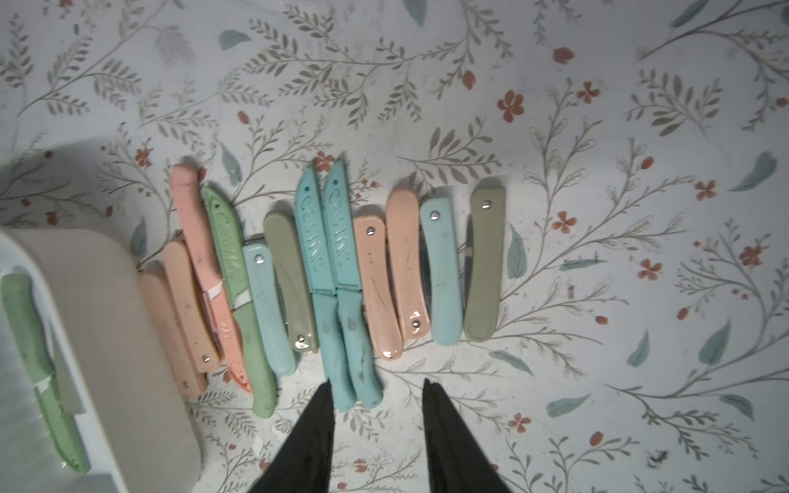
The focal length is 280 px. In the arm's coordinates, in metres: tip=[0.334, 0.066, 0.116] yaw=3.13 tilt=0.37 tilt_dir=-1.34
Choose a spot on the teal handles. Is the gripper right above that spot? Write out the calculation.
Teal handles: at (354, 354)
Where the gripper would land: (397, 303)
Error right in the image ≈ -0.030 m
Error up in the image ≈ -0.037 m
Image right, in the arm's axes = (cos(yaw), sin(yaw)) = (cos(3.13), sin(3.13)) = (-1.000, 0.012)
Image up, in the arm's axes = (-sin(yaw), cos(yaw)) = (-0.012, -1.000)
Move = error right · image right + error up · image up = -0.030 · (-1.000, 0.012) + (-0.037) · (-0.012, -1.000) = (0.030, 0.037) m
New position = tip + move = (0.334, 0.066) + (0.030, 0.037) = (0.364, 0.103) m
Distance to move = √(0.030² + 0.037²) = 0.048 m
Lined up (within 0.02 m)? 0.048 ≥ 0.02, so no
